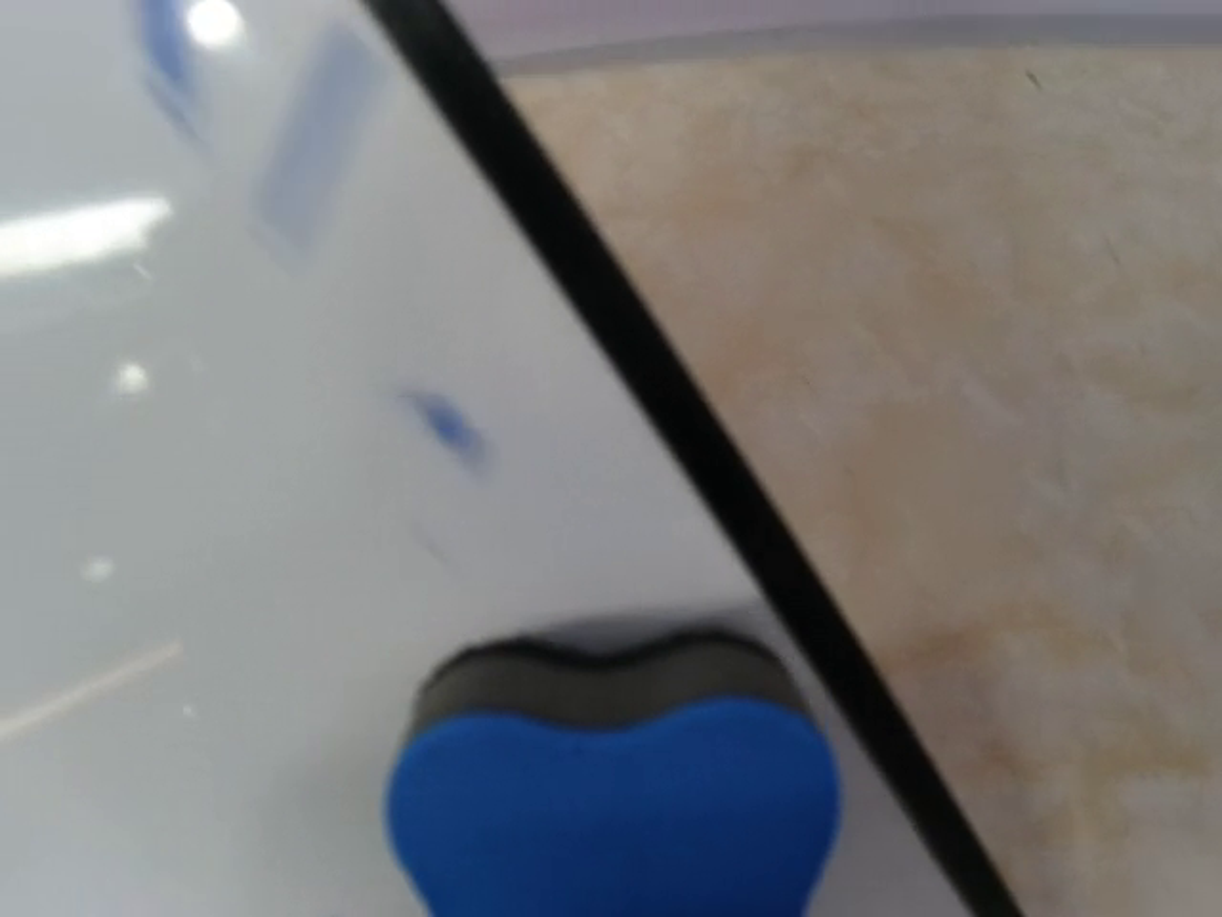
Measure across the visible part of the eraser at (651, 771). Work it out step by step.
Real size ≈ 3.7 cm
Edge pixels: (392, 771), (837, 771)
Apparent size = 837 - 392 = 445 px
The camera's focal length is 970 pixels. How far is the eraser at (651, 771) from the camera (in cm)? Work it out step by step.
Distance = focal length × real size / apparent size = 970 × 3.7 / 445 = 8.1 cm
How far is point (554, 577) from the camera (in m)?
0.091
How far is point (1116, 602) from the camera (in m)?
0.209
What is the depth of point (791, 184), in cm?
30.2
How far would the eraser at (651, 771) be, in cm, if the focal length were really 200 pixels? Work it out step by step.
Distance = focal length × real size / apparent size = 200 × 3.7 / 445 = 1.7 cm
